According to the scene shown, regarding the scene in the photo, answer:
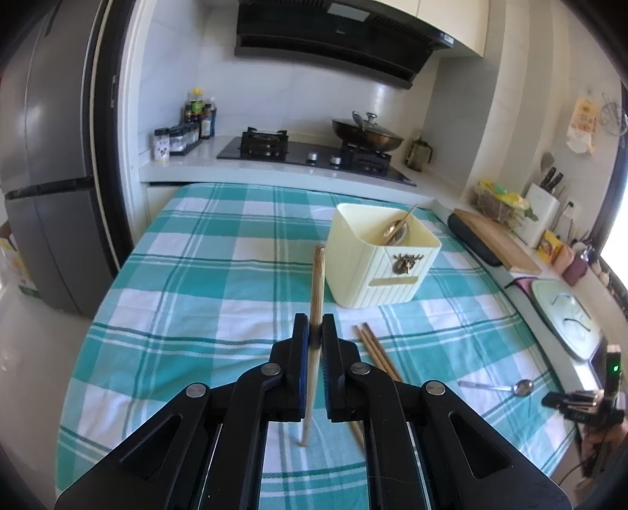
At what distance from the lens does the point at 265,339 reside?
1.009 ft

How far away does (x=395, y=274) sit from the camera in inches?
13.90

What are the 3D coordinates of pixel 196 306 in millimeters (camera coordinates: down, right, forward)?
(69, -169, 322)

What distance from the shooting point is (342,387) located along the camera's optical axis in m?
0.068

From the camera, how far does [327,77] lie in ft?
3.145

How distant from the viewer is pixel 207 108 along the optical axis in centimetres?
87.7

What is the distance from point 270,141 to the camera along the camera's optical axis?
846mm

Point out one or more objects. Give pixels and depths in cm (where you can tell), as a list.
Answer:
- fridge (46, 157)
- cream utensil holder (376, 270): 33.4 cm
- wooden chopstick (318, 274)
- wok (366, 133): 80.4 cm

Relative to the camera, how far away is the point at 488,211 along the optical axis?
0.791 m

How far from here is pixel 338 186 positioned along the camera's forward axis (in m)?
0.736

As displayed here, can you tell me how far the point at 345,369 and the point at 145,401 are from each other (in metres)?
0.265

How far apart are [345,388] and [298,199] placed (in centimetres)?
63.6

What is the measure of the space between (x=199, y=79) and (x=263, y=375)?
1.323m

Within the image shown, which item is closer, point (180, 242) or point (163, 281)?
point (163, 281)

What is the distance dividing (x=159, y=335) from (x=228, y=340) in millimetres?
99

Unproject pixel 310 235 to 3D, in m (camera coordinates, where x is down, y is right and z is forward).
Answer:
(-0.054, -0.003, 0.535)

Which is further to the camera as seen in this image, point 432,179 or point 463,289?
point 432,179

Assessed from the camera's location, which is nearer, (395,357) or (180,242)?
(395,357)
